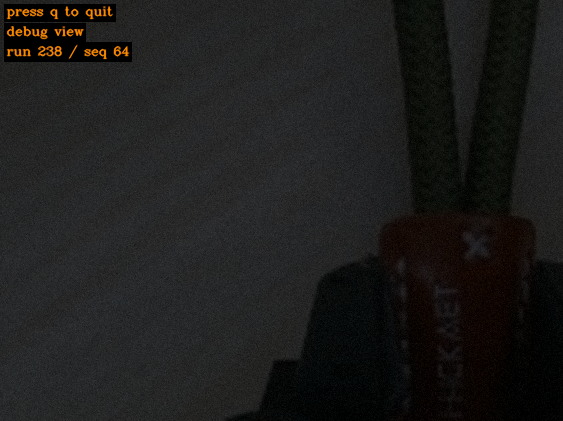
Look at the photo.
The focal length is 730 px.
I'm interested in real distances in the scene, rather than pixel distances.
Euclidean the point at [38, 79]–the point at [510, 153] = 8.3 centimetres
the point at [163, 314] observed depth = 12.6 centimetres
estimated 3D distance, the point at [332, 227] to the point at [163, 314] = 3.2 centimetres
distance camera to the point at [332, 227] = 12.5 centimetres
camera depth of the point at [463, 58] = 12.7 centimetres
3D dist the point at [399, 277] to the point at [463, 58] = 5.4 centimetres
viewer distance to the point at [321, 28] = 13.0 centimetres
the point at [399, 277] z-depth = 8.9 centimetres
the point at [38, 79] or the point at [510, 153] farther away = the point at [38, 79]
